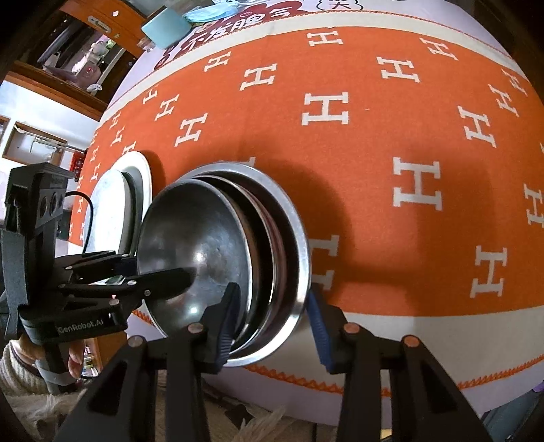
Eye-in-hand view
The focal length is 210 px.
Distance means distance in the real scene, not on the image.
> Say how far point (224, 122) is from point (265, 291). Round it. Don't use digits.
twenty centimetres
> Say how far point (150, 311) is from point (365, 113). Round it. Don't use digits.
twenty-five centimetres
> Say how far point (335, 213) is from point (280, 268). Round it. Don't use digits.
seven centimetres
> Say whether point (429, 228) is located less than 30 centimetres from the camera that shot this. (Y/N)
Y
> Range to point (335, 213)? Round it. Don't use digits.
sixteen centimetres
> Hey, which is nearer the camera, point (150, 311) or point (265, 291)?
point (265, 291)
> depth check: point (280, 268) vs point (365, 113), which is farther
point (365, 113)
